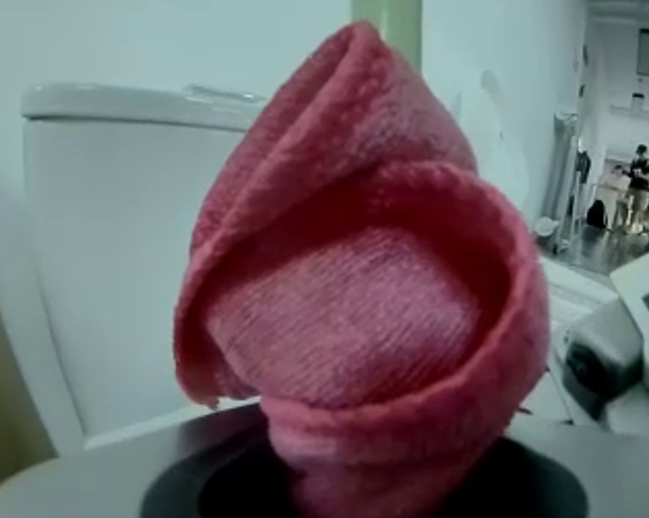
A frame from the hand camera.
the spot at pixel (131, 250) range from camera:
0.248 m.
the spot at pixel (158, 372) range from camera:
0.296 m.
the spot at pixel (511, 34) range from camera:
0.994 m.
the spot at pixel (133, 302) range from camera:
0.262 m.
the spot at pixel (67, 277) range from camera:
0.222 m.
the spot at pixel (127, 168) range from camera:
0.224 m.
